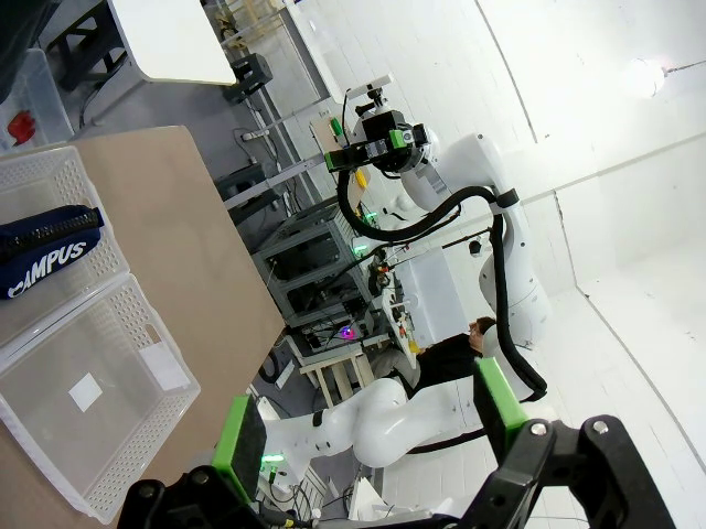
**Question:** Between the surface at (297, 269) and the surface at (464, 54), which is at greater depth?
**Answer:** The surface at (464, 54).

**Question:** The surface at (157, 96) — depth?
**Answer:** 2.2 m.

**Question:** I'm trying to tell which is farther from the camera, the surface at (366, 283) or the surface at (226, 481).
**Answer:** The surface at (366, 283).

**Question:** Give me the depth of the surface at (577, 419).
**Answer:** 2.6 m.

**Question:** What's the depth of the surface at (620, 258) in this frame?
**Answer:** 4.1 m.

